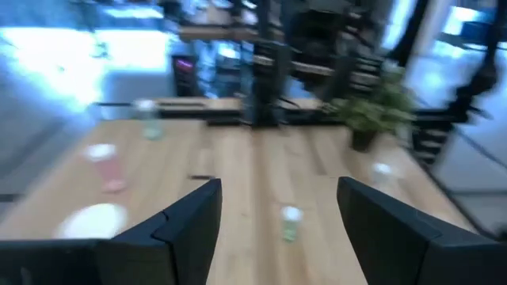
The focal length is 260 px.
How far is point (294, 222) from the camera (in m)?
0.419
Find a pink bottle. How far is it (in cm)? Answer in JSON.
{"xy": [101, 153], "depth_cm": 30.3}
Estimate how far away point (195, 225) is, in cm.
7.3
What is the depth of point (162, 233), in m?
0.062
